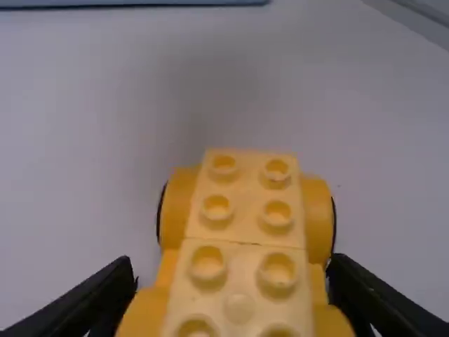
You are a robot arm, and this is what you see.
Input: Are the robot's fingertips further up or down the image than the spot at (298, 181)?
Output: down
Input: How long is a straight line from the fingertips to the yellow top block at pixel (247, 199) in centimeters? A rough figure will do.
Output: 3 cm
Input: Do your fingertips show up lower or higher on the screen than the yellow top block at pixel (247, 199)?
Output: lower
